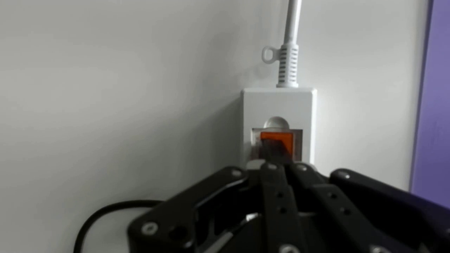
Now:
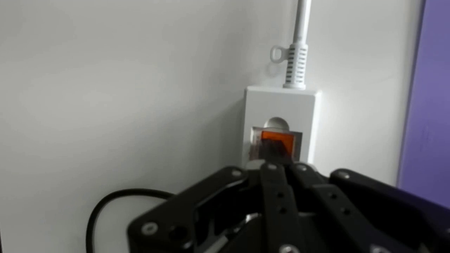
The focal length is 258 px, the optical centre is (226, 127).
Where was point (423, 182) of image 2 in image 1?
[438, 176]
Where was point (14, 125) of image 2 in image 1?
out of view
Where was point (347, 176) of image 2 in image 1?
on the gripper
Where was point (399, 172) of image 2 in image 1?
[415, 168]
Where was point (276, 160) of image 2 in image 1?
on the gripper
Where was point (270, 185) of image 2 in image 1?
on the gripper
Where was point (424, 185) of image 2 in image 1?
[438, 180]
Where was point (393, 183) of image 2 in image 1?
[410, 179]
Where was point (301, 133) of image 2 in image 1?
moved
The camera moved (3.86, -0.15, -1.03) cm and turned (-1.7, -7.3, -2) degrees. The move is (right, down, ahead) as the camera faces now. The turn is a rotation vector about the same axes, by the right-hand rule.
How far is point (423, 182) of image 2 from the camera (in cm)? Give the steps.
Match in image 1: (438, 176)
Lens distortion: small
Corrected for the turn = (438, 176) rotated by (1.7, 7.3, 2) degrees = (496, 183)
Shift in x = 496 - 423 = 73 px
Pixels from centre = 496 - 226 = 270 px
Depth = (focal length * move right - pixels from centre * move ahead) / shift = (258 * 3.86 - 270 * (-1.03)) / 73 = (995.88 - (-278.1)) / 73 = 1273.98 / 73 = 17.5 cm
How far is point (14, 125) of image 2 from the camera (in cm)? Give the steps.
Match in image 1: out of view, so can't triangulate
Estimated depth ≈ 32.6 cm
